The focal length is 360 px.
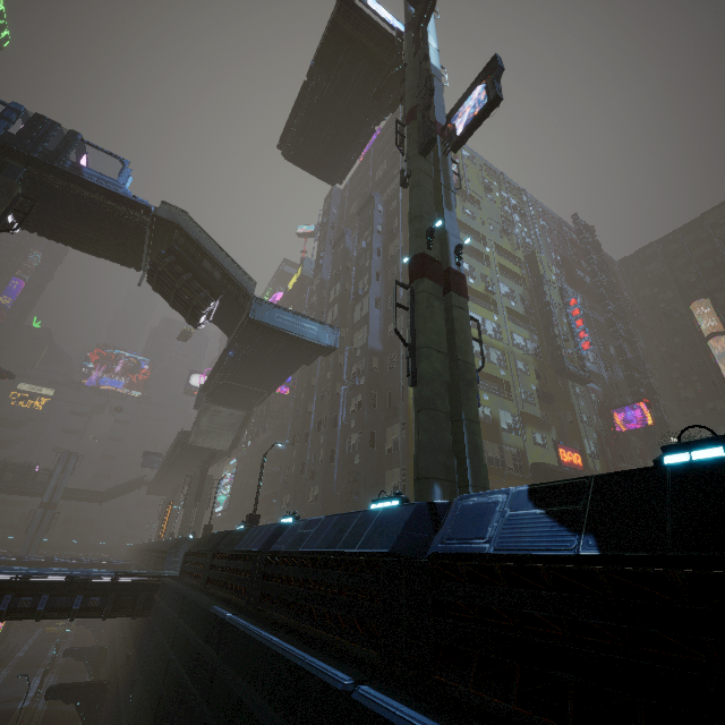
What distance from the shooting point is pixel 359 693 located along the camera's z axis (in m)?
4.17

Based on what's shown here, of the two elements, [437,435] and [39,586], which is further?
[39,586]

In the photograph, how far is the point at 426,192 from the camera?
13.8 metres

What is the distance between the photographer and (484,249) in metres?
39.0

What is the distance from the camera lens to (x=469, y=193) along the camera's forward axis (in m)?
40.8

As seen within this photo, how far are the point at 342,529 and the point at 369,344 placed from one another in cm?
2229

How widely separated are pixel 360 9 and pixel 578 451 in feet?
116

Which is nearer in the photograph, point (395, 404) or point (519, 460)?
point (395, 404)

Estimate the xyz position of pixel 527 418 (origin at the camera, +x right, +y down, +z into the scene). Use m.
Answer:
(14.82, 5.04, 32.59)

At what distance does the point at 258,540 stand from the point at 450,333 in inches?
328

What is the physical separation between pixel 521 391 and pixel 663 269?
44845mm

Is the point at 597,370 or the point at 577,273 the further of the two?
the point at 577,273

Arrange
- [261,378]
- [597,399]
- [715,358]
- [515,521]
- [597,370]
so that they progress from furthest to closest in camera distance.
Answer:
[715,358] > [597,370] > [597,399] > [261,378] > [515,521]

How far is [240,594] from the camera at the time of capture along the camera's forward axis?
9.80 m

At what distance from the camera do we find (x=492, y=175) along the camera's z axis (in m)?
48.7

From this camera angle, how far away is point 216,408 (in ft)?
122

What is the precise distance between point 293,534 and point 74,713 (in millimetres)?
44165

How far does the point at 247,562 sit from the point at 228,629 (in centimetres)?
181

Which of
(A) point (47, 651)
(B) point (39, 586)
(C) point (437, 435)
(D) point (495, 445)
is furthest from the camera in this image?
(A) point (47, 651)

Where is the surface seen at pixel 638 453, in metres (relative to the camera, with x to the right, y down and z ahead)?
(30.15, 9.97, 39.62)

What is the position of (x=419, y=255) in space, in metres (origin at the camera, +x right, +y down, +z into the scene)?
(1.88, -3.51, 11.90)

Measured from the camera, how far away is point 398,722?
356cm

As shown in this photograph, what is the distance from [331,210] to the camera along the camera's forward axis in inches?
2024
